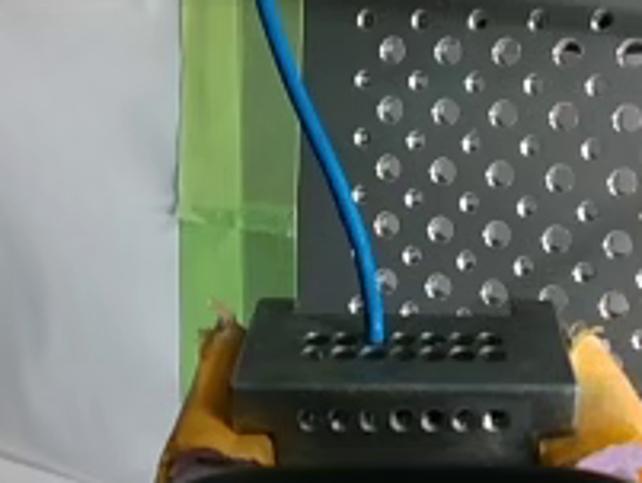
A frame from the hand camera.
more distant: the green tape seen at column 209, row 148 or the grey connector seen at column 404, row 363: the green tape
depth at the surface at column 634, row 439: 11.0 cm
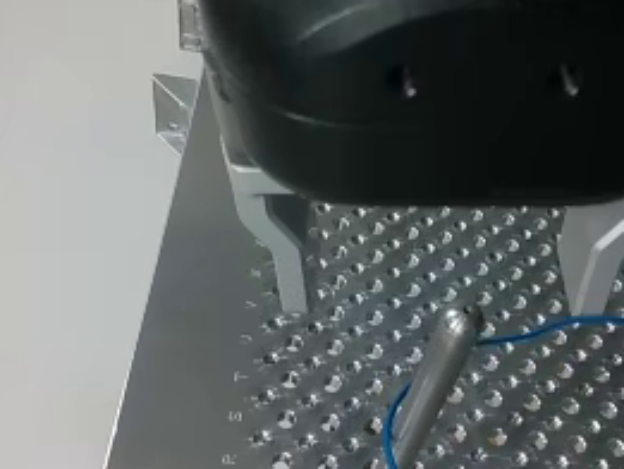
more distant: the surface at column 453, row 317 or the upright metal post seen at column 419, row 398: the upright metal post seen at column 419, row 398
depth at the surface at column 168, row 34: 53.6 cm
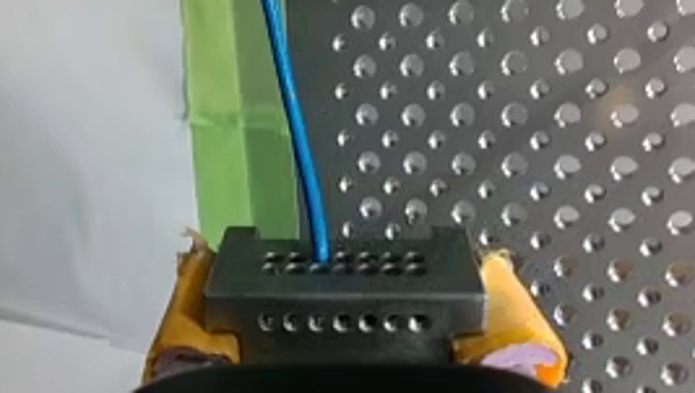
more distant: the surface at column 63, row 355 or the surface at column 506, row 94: the surface at column 63, row 355
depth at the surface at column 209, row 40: 34.2 cm
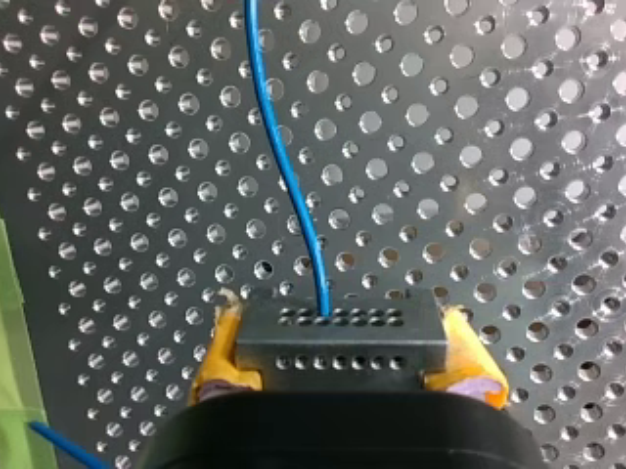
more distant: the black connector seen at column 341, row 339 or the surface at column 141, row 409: the surface at column 141, row 409
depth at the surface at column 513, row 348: 26.4 cm
